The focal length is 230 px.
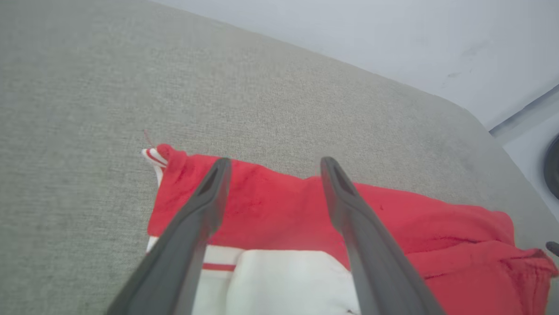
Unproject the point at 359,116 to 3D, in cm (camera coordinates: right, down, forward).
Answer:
(11.6, -6.1, 33.0)

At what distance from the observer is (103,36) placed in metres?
0.243

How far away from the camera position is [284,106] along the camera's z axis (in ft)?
0.917

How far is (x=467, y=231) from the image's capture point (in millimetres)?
258

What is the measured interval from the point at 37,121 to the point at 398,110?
454mm

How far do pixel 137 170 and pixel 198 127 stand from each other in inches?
2.55

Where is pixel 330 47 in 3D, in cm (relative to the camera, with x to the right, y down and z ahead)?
(13.8, -30.1, 60.6)

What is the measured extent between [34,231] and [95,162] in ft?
0.176

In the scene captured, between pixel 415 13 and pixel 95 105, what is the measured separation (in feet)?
2.288

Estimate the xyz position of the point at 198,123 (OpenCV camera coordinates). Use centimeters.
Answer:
(-7.8, -3.2, 21.7)

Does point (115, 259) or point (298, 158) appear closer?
point (115, 259)

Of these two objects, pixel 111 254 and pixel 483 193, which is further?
pixel 483 193

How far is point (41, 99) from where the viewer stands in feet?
0.578

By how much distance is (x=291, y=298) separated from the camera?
149 millimetres

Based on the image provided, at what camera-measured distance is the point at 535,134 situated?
0.858 m

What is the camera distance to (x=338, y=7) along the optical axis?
52.5cm

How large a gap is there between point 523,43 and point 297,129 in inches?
34.98

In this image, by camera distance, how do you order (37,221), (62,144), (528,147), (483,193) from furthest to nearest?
1. (528,147)
2. (483,193)
3. (62,144)
4. (37,221)

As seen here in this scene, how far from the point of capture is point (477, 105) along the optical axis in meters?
0.848

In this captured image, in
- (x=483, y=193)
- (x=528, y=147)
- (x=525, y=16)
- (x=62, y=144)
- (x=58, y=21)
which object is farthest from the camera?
(x=528, y=147)

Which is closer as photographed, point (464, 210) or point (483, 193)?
point (464, 210)

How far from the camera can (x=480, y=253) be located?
0.246m

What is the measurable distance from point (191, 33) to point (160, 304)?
13.34 inches
